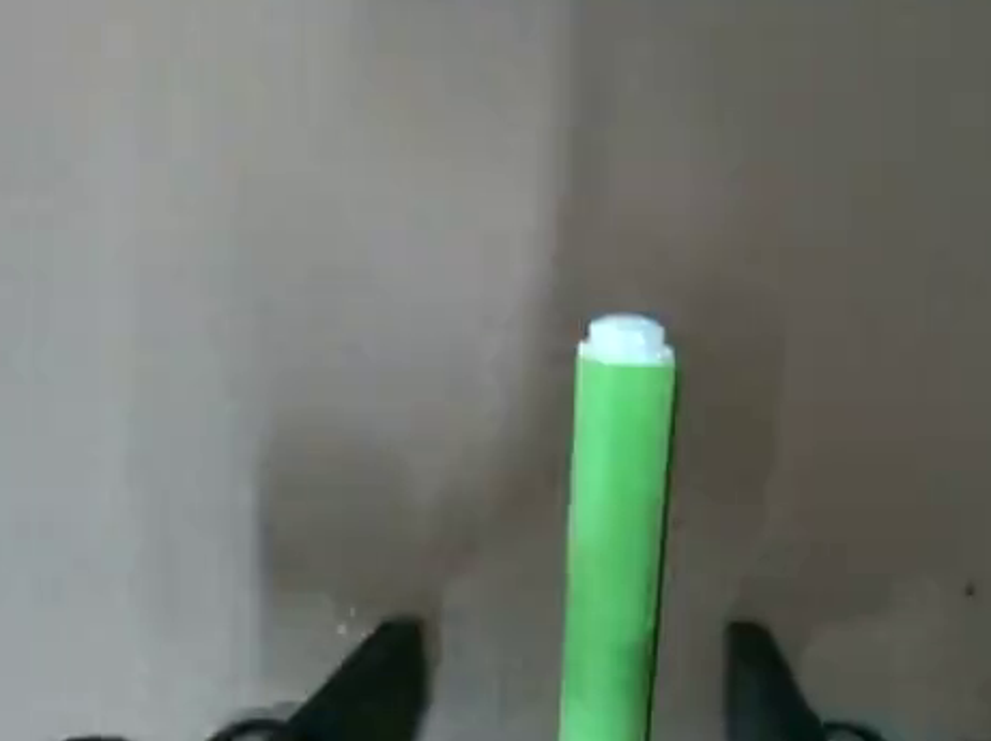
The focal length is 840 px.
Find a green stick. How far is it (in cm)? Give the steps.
Location: (624, 389)
Opposite edges: (568, 597), (656, 603)
Span in the image = sqrt((656 - 568)^2 + (603 - 597)^2) = 88 px
Actual span ≈ 1.5 cm
Depth = focal length * actual span / span in the image = 840 * 1.5 / 88 = 14.3 cm
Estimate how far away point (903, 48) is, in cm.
12.5
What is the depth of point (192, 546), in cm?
14.5
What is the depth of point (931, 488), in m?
0.139
